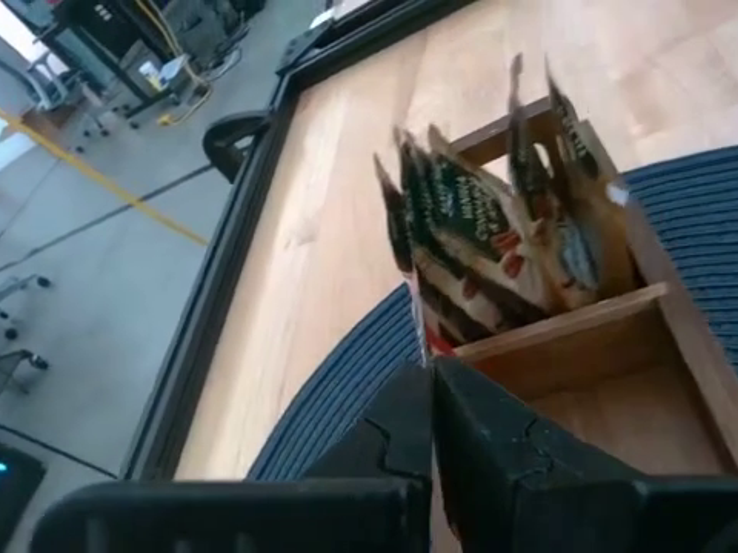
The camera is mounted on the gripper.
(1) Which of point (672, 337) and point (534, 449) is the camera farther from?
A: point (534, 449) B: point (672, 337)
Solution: B
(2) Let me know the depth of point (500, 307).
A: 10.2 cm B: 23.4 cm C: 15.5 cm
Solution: C
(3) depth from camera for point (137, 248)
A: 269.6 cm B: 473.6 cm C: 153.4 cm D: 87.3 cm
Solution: A
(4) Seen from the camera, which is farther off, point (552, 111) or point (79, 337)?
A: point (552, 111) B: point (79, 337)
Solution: B
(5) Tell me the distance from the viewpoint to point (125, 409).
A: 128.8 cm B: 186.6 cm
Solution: B
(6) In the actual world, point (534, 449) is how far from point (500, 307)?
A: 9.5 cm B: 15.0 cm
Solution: A
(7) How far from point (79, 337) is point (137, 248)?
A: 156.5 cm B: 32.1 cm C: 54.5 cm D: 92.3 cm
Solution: C
